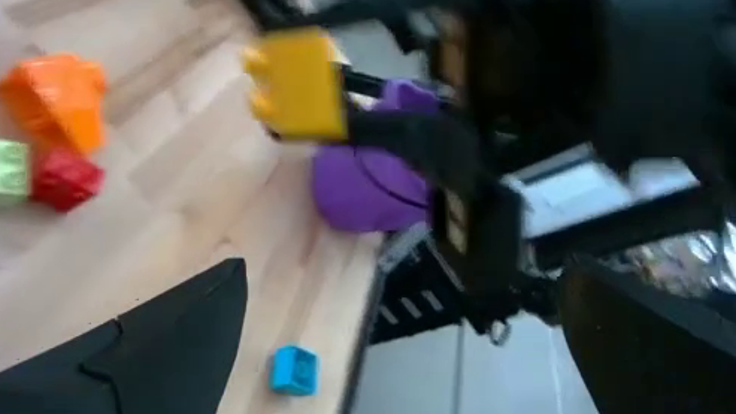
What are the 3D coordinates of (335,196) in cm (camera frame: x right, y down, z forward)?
(-3.5, -1.2, 51.8)

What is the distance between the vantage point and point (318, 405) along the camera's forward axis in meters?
0.43

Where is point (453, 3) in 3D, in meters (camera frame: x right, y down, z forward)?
(0.030, -0.072, 0.169)

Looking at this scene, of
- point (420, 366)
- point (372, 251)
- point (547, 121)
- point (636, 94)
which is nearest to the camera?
point (636, 94)

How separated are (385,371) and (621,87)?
2.02 meters

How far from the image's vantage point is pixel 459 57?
0.645 feet

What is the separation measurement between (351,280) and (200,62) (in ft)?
0.91

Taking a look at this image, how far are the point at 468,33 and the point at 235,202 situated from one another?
293mm

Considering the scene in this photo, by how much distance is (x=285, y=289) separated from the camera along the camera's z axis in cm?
44.5

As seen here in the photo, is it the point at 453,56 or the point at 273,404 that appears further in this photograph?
the point at 273,404

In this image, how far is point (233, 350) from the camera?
99mm

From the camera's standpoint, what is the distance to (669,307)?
80mm

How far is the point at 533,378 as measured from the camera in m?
3.21

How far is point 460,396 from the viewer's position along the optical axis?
2425 mm

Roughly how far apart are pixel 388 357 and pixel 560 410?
1.84 meters

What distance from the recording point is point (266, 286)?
0.42 meters

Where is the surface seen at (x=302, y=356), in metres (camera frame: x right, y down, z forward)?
(-0.054, 0.122, 0.398)

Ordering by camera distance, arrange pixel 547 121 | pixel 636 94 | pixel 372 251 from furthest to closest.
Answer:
1. pixel 372 251
2. pixel 547 121
3. pixel 636 94

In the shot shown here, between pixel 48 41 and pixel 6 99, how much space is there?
6.4 centimetres

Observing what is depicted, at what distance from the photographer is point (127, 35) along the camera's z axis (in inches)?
15.26

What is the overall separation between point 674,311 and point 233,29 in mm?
532

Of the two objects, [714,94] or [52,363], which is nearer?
[52,363]

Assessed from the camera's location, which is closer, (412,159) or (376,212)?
(412,159)
